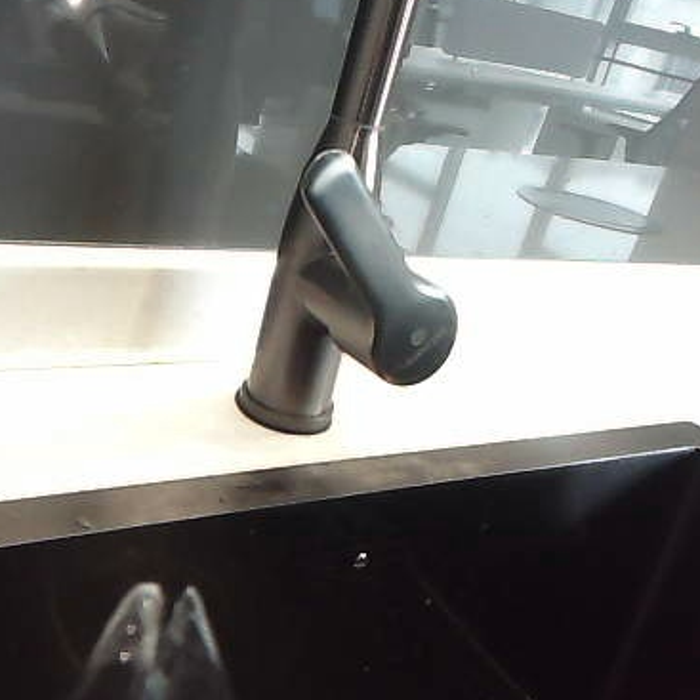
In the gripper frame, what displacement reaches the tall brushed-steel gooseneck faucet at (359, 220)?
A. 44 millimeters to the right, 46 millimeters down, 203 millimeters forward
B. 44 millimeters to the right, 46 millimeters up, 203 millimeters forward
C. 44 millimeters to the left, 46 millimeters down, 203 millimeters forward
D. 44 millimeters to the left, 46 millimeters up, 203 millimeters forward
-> A
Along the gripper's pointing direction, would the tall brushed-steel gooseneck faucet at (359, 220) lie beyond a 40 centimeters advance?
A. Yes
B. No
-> B
